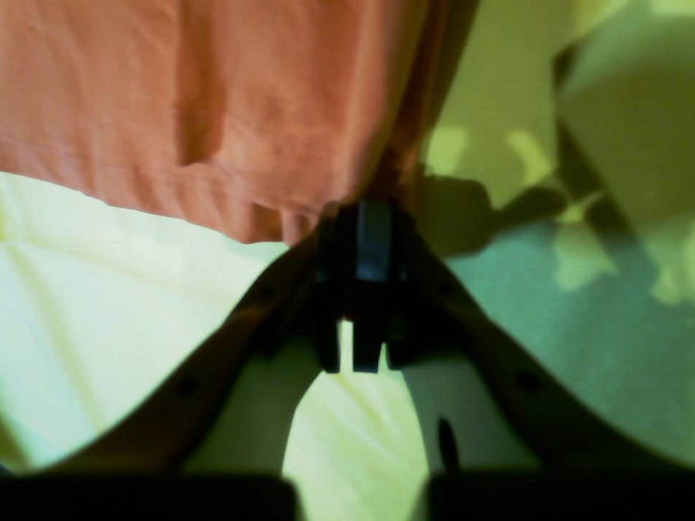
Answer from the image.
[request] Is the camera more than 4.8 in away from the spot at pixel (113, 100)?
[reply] Yep.
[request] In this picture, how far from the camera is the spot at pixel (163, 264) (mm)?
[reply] Approximately 202 mm.
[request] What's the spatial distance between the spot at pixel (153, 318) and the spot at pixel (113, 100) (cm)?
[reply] Approximately 12.2 cm.
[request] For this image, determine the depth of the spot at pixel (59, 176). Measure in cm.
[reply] Approximately 20.3 cm.
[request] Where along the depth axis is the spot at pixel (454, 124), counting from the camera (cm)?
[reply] Approximately 11.2 cm.
